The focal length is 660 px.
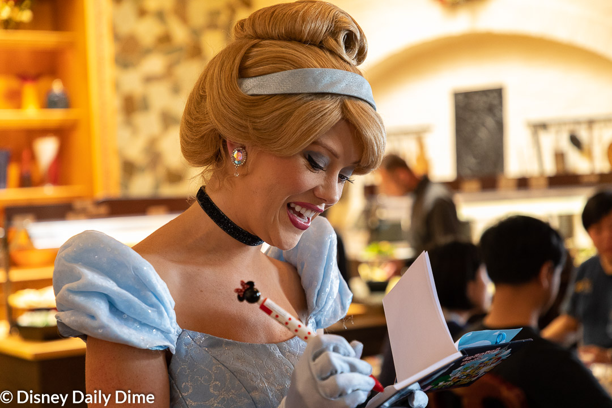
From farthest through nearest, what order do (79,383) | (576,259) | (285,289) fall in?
1. (576,259)
2. (79,383)
3. (285,289)

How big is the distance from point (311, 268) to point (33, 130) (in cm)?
399

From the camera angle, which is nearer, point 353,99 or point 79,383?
point 353,99

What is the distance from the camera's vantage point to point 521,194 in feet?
13.8

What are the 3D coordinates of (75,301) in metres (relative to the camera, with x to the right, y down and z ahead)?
(-0.33, 0.14, 0.94)

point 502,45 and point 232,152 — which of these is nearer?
point 232,152

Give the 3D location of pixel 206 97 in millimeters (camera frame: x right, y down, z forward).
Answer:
(-163, -175, 1081)

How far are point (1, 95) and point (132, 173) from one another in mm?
1111

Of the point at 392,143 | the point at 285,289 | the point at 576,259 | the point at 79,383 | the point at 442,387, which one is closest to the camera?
the point at 442,387

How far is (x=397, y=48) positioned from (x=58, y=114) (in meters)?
2.66

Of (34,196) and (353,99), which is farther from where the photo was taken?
(34,196)

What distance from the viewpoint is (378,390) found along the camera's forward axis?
0.88 m

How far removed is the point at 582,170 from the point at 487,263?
11.0 feet

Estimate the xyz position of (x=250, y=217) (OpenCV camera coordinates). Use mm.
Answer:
(-88, 21, 1046)

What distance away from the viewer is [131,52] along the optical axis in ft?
16.8

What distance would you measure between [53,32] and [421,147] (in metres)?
3.05

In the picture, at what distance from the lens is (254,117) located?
99 centimetres

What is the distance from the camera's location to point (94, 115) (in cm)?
474

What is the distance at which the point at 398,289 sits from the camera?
98cm

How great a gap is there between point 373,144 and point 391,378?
4.31ft

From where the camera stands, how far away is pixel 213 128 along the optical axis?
3.50 ft

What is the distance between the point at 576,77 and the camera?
195 inches

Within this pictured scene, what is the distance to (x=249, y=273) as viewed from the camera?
117 centimetres
